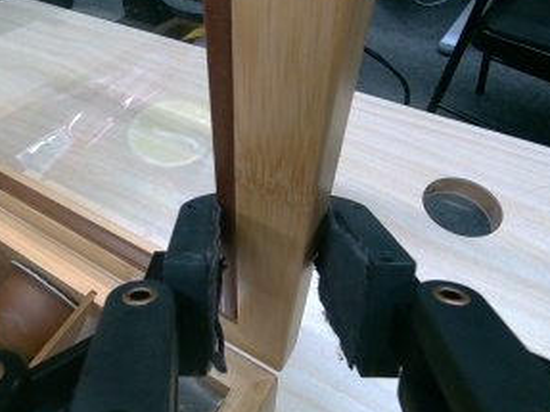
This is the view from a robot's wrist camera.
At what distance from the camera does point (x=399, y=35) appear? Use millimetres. It's about 1571 mm away.
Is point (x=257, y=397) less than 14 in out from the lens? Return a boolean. true
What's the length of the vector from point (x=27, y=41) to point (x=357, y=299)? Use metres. ~0.474 m
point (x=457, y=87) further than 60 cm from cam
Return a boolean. true
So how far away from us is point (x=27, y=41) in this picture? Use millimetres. Point (x=27, y=41) sits about 413 mm away.
